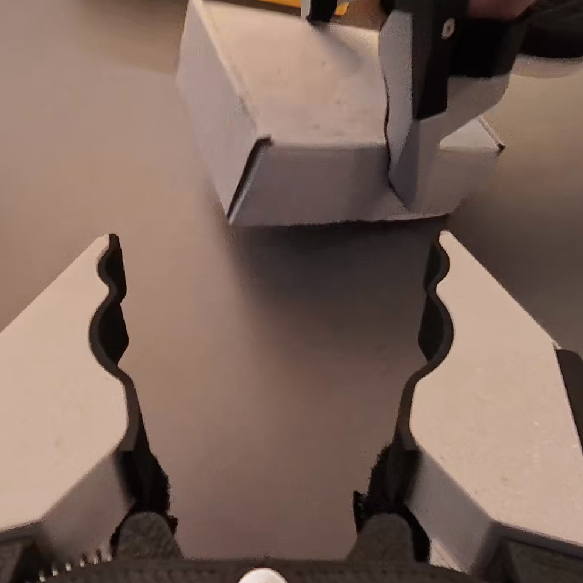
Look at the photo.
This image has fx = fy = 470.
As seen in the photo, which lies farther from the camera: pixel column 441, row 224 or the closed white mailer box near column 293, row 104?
Pixel column 441, row 224
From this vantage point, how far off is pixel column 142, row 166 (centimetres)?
~31.3 centimeters
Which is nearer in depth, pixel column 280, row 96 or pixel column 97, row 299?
Pixel column 97, row 299
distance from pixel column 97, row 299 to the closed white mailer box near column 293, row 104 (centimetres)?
~14.8 centimeters
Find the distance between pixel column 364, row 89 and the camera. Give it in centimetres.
~24.1 centimeters
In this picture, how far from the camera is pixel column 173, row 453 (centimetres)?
~23.1 centimeters
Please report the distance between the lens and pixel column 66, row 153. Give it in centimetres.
~31.6 centimeters
